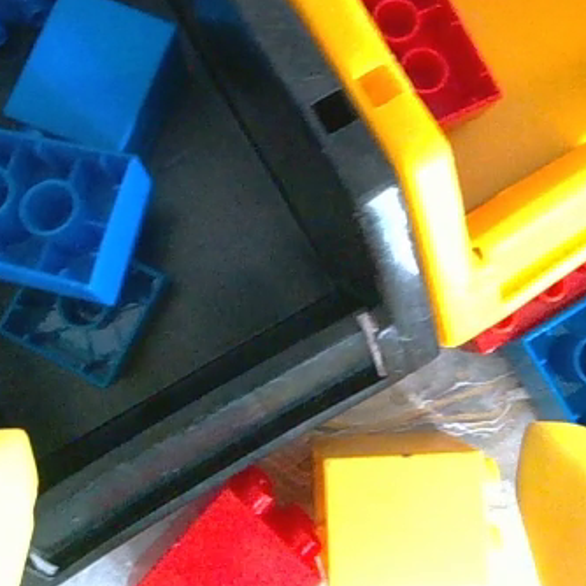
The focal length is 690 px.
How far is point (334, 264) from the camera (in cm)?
18.2
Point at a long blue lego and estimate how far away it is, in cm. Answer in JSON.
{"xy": [30, 209], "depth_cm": 15.7}
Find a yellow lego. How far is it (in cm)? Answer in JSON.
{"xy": [404, 525], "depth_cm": 16.2}
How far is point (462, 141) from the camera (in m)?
0.205
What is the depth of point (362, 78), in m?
0.129
